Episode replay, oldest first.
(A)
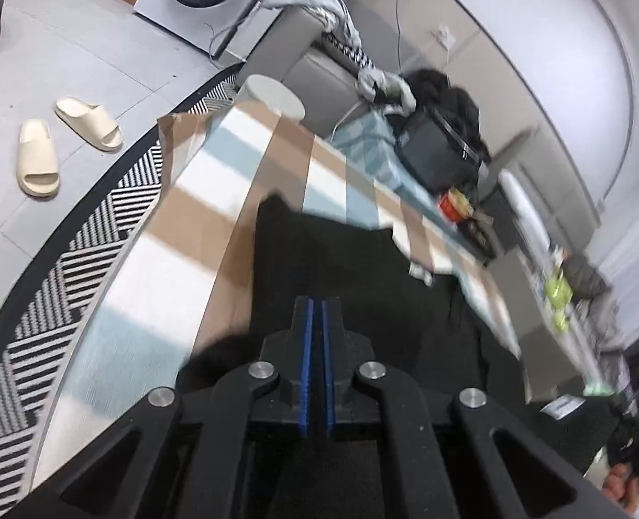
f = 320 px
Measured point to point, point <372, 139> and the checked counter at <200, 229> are 110.4 cm apart.
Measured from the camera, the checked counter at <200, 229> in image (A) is 26.7 cm away.
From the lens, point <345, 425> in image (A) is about 6.9 cm away.
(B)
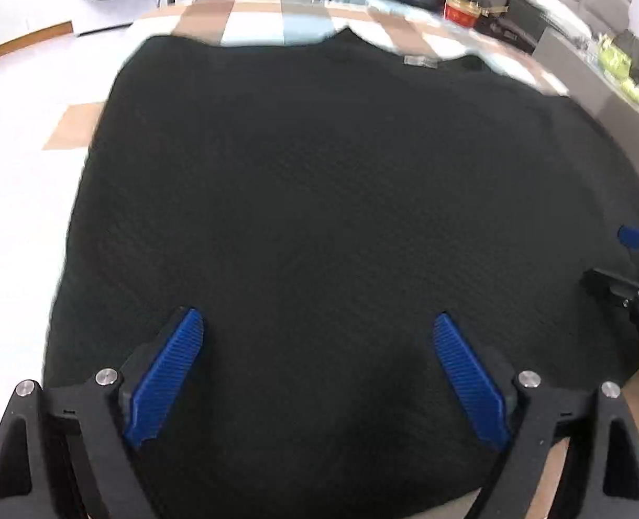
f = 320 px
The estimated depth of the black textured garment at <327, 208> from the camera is 16.3 cm.
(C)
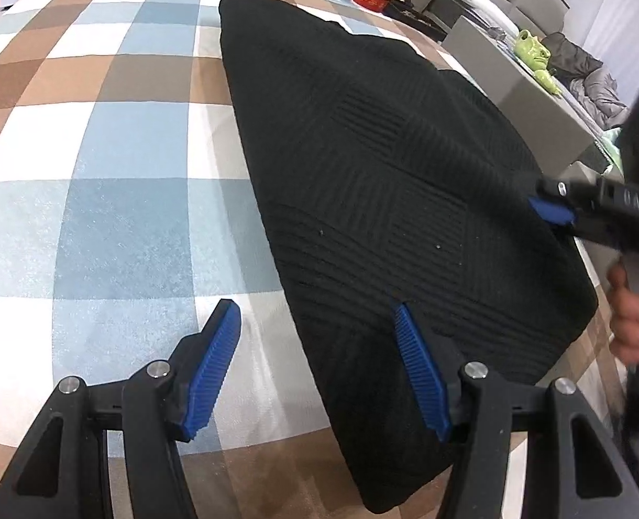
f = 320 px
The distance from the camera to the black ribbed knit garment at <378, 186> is 18.6 cm.
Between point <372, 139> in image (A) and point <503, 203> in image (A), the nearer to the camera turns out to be point <372, 139> in image (A).
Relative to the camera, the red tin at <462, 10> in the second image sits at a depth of 73.9 cm.
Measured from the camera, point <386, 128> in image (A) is 132.4 cm away.
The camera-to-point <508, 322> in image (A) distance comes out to 64.4 cm.
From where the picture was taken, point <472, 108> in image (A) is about 199.6 cm away.
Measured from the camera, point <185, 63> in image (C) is 22.8 cm away.
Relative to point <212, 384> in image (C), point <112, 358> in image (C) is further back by 3.3 cm.
